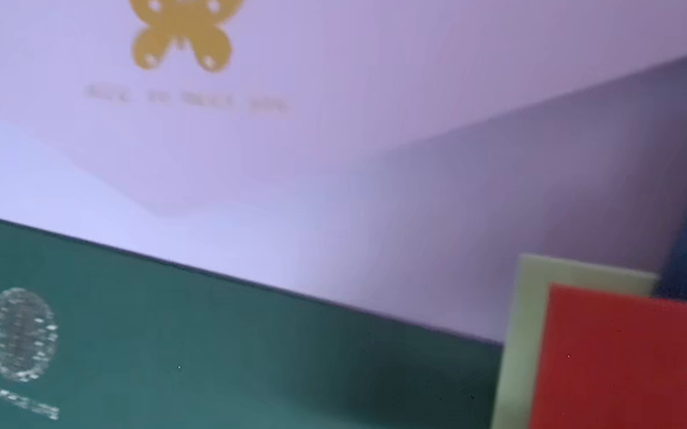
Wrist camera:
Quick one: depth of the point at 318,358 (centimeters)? approximately 12.5 cm
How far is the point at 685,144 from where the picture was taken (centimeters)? approximately 9.6 cm
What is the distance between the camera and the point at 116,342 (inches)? approximately 5.5 in
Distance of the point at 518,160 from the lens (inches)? approximately 4.1 in
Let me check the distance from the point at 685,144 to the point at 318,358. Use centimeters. approximately 7.9 cm
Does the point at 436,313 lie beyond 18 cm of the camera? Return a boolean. false
